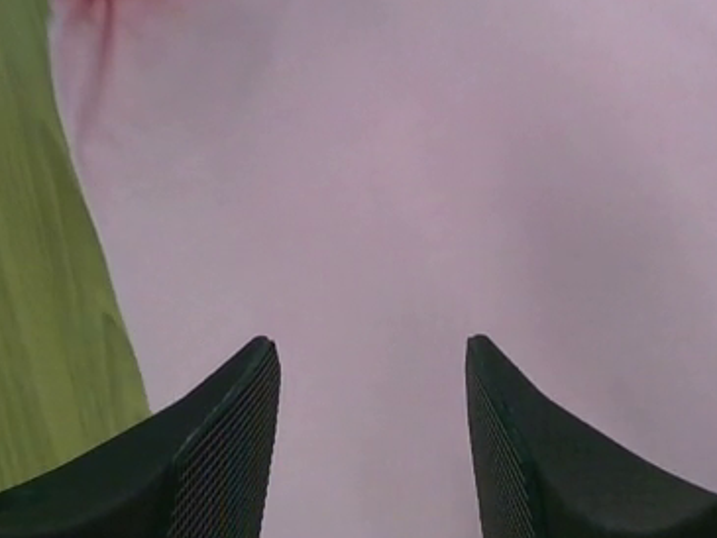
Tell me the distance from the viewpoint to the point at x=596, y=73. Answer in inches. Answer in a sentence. I'd say 10.5 in.
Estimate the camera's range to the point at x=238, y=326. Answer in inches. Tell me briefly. Approximately 12.1 in.
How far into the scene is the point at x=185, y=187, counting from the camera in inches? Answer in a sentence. That's 12.8 in.
